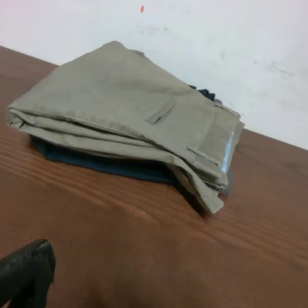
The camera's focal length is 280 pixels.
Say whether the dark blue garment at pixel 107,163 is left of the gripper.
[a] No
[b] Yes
b
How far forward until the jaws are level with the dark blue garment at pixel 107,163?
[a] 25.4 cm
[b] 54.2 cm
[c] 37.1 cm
a
